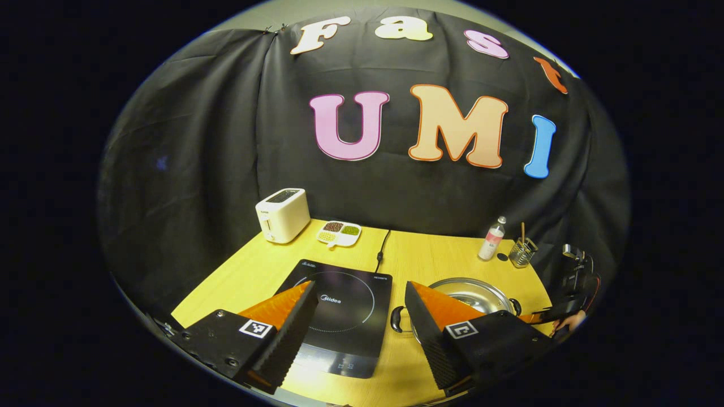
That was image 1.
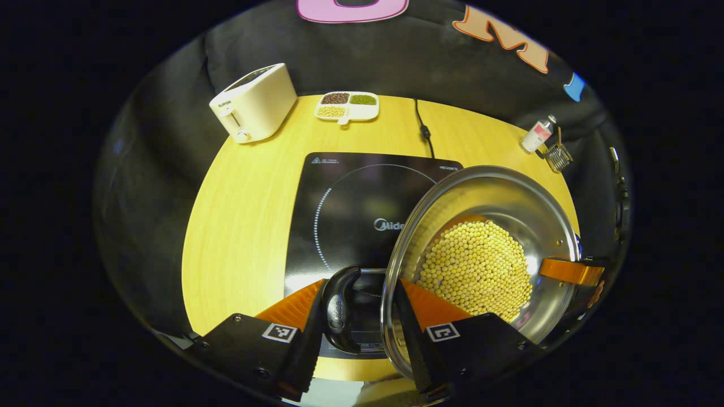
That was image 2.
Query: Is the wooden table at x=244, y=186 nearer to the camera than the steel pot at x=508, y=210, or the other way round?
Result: steel pot
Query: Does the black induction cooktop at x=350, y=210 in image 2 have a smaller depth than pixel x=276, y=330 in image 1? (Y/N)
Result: N
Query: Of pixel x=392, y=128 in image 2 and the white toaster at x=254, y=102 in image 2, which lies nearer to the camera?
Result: white toaster at x=254, y=102 in image 2
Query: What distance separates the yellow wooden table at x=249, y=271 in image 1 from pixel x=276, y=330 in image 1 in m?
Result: 0.497
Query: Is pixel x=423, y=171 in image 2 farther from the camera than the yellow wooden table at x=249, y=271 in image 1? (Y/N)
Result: N
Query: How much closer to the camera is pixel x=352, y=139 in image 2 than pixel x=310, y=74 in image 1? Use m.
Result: 0.127
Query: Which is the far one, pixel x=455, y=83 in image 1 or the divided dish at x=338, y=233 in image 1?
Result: divided dish at x=338, y=233 in image 1
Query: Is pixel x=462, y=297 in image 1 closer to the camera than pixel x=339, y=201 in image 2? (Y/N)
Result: N
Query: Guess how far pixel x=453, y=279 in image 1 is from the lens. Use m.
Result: 0.365
